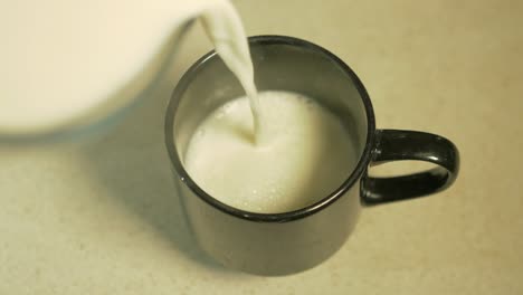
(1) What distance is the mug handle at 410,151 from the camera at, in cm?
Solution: Approximately 41.1 centimetres
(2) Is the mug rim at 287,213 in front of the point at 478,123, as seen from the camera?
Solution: Yes
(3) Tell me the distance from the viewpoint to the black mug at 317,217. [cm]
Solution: Approximately 40.2 centimetres
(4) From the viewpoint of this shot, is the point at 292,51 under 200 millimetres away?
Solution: No
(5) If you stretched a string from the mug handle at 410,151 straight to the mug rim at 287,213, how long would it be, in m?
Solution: Approximately 0.057 metres
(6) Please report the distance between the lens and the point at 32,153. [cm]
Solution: Approximately 50.2 centimetres
